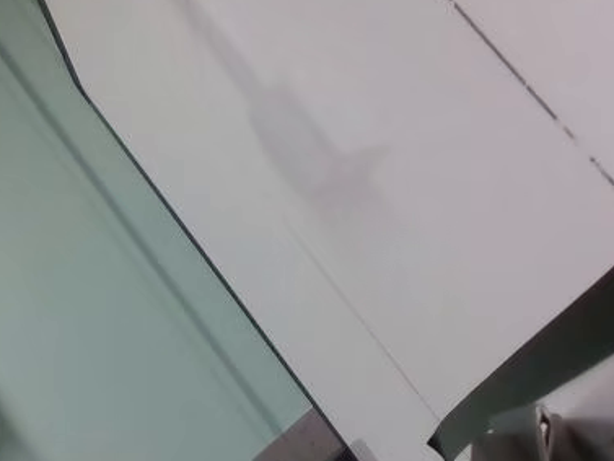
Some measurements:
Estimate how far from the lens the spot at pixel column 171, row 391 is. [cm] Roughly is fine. 160 cm
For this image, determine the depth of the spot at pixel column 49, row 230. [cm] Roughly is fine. 171 cm
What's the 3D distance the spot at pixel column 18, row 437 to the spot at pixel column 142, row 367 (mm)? 331 mm
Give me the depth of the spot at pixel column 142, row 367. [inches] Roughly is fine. 64 in
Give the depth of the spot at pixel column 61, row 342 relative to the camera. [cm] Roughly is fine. 171 cm
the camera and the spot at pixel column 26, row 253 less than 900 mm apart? no
